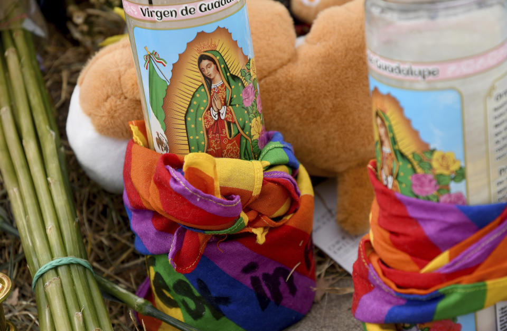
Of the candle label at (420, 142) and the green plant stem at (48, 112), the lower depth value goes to the candle label.
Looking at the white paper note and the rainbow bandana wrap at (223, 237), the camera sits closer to the rainbow bandana wrap.
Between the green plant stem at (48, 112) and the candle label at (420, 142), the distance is twenty-six centimetres.
